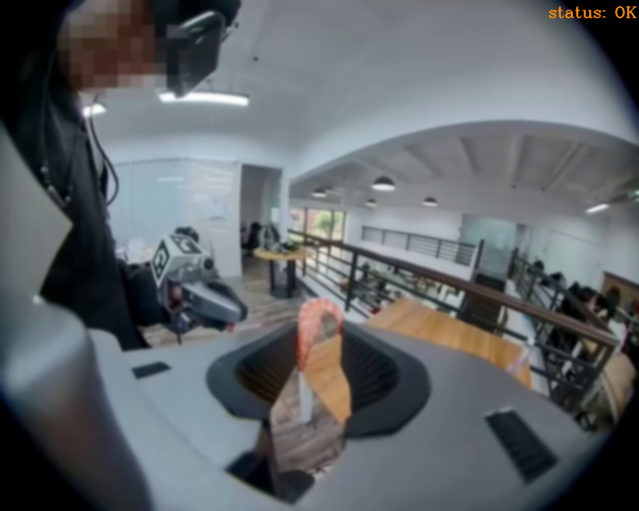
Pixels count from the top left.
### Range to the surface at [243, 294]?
2.23 metres

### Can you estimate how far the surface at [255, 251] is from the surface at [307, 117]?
2.66 metres

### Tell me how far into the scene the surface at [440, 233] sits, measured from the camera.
4.88 metres

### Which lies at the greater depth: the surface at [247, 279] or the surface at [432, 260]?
the surface at [432, 260]

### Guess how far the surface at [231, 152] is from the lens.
2.23 metres

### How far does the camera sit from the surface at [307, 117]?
2.29 metres

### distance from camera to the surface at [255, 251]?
2.16 metres

